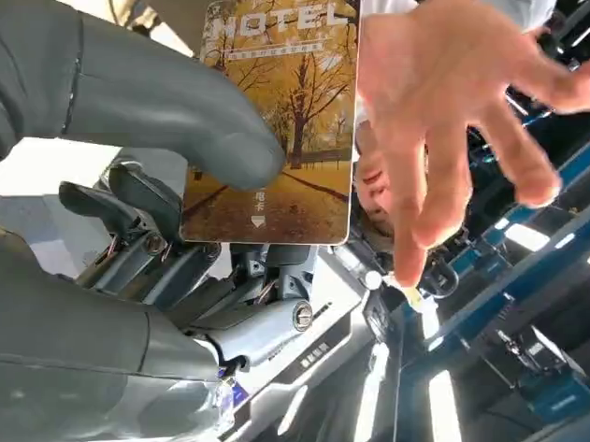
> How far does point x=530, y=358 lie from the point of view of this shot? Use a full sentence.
The z-distance from the camera to point x=530, y=358 is 199.1cm.
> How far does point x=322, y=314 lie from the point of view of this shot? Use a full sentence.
The z-distance from the camera to point x=322, y=314 is 644.8cm.
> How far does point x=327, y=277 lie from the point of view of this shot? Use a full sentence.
The z-distance from the camera to point x=327, y=277 is 658.0cm.
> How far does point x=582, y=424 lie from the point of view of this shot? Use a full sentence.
The z-distance from the camera to point x=582, y=424 is 195.2cm.
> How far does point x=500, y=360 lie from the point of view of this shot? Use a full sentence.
The z-distance from the camera to point x=500, y=360 is 207.6cm.
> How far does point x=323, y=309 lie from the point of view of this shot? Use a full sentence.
The z-distance from the camera to point x=323, y=309 is 652.1cm.
